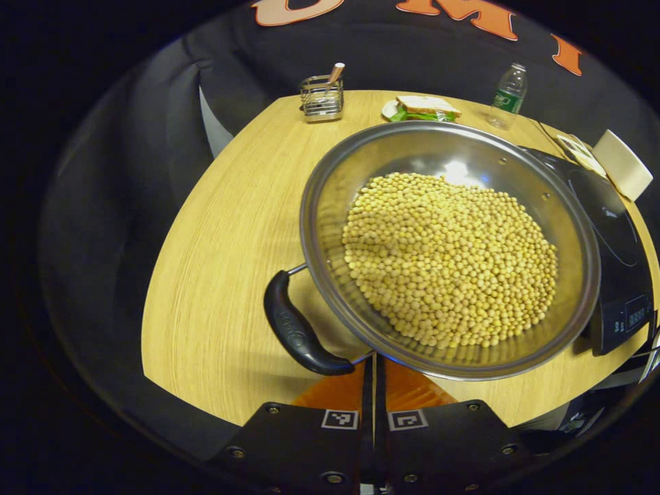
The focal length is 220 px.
The spot at column 538, row 244 — depth?
Around 0.139 m.
Need depth of the spot at column 479, row 388 from the camera.
Approximately 0.109 m.
Depth reading at the spot at column 449, row 109?
I'd estimate 0.271 m.
what depth is the spot at column 472, row 322 at
About 0.123 m from the camera.
Camera-to-spot at column 522, row 156 range?
About 0.142 m from the camera.
